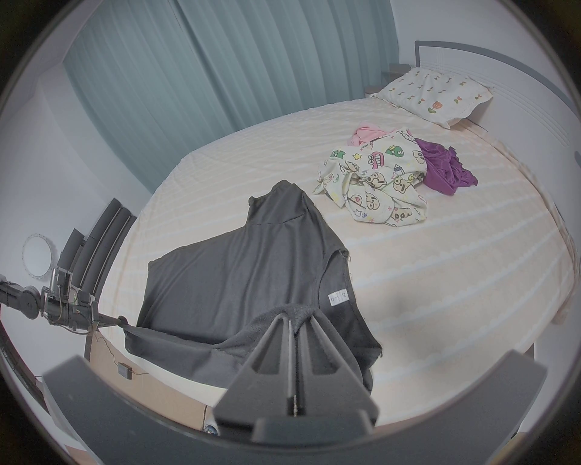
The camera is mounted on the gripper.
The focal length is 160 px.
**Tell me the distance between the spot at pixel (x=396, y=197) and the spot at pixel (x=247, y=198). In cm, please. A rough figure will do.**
40 centimetres.

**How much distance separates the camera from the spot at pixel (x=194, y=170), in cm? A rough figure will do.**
83 centimetres.

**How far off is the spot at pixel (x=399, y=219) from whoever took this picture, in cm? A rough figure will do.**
27 centimetres.

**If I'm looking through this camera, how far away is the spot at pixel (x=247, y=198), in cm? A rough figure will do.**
47 centimetres.

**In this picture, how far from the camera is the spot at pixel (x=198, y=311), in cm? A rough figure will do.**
29 centimetres.

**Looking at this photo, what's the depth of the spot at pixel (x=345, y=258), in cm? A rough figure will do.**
28 centimetres.

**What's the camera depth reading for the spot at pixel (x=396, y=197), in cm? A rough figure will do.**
29 centimetres.

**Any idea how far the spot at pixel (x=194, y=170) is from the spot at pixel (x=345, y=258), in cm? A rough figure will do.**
98 centimetres.

